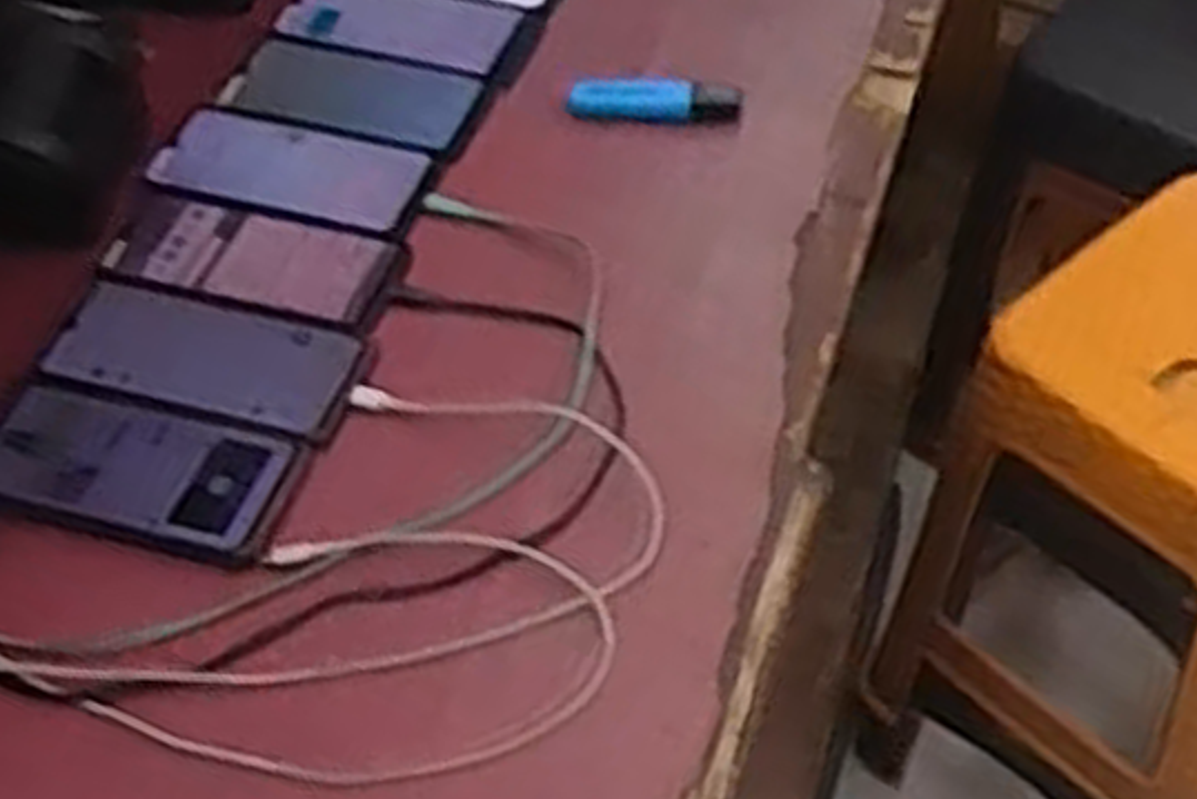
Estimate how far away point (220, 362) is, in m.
0.948
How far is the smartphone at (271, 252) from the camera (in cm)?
100.5
